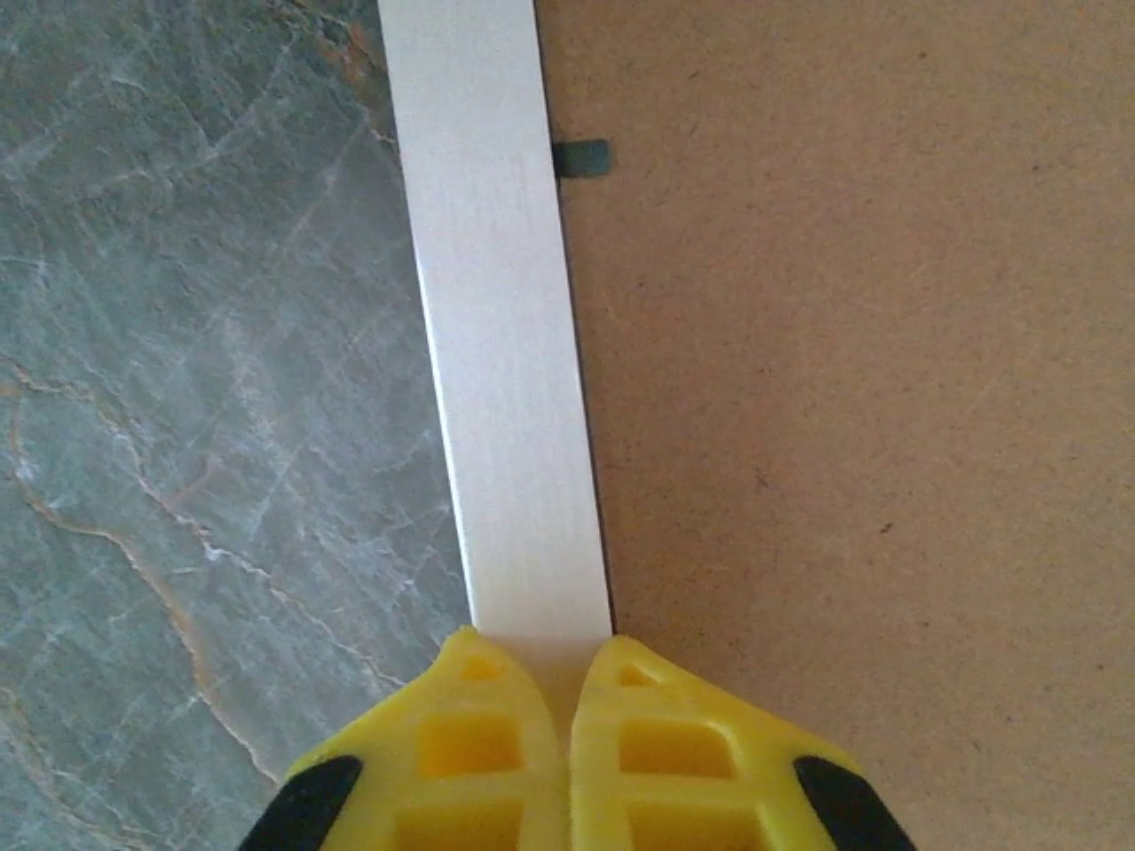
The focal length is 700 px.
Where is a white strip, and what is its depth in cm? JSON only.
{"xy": [467, 84], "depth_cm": 9.4}
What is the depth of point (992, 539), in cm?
13.1
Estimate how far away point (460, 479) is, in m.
0.097
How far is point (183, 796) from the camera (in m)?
0.143
